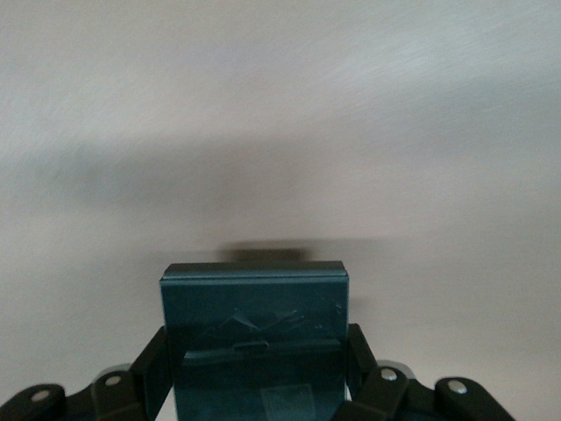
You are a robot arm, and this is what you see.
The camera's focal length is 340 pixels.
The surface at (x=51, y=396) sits 10.0 cm from the camera.
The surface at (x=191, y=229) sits 16.0 cm from the camera.
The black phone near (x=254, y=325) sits 12.5 cm from the camera.
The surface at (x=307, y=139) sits 14.9 cm from the camera.
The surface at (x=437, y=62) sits 14.0 cm from the camera.
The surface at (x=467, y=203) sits 15.6 cm from the camera.
